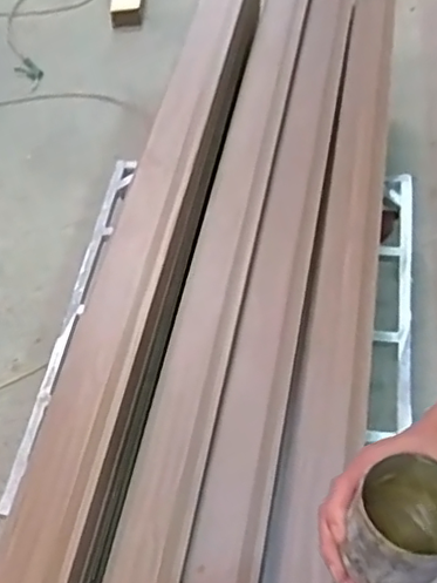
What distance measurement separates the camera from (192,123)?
1.597 m

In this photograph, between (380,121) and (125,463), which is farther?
(380,121)

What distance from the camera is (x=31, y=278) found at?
6.527ft

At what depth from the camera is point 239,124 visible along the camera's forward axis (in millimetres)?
1787

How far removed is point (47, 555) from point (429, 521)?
66.0cm

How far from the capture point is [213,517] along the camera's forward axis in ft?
3.681

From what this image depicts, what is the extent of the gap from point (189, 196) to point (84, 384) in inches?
21.09

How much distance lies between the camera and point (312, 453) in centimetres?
124.6

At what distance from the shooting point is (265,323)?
1.359m

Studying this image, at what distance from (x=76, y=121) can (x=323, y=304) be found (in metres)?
1.507

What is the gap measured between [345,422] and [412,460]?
86.7cm

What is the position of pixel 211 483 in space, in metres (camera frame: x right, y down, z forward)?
(-0.012, 0.351, 1.155)

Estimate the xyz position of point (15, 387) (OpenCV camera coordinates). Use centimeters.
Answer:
(-57.9, 27.6, 181.4)

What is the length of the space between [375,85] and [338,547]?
163.4 centimetres

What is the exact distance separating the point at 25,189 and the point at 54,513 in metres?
1.733

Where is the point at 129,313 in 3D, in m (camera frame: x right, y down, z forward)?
(-0.171, 0.047, 1.246)

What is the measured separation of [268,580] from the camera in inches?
42.73

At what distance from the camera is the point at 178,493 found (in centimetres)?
111.6

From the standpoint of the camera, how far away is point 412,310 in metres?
1.758

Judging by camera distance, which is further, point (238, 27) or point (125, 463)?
point (238, 27)
